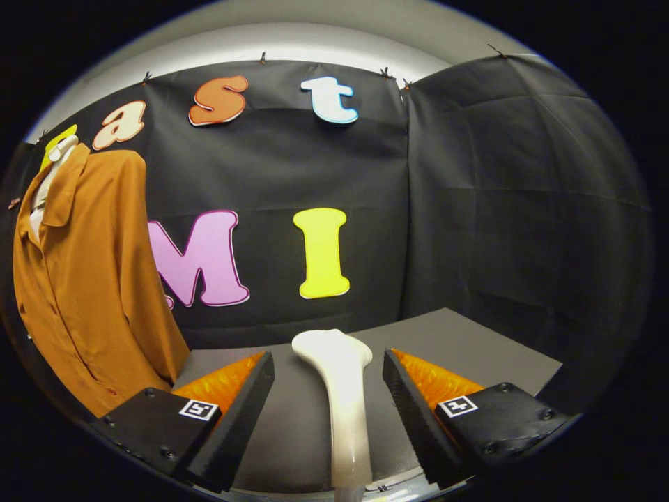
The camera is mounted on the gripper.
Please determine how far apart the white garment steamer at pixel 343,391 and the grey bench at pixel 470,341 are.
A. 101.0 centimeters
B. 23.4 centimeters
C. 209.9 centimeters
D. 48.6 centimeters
B. 23.4 centimeters

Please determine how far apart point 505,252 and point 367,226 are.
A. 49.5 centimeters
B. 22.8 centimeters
A. 49.5 centimeters

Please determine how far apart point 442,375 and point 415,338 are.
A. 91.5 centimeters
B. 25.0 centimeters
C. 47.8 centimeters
B. 25.0 centimeters

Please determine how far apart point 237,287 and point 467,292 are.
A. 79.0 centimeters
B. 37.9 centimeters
A. 79.0 centimeters

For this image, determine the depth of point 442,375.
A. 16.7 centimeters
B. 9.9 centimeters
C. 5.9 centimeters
B. 9.9 centimeters

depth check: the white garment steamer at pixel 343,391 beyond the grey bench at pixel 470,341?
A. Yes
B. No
B. No

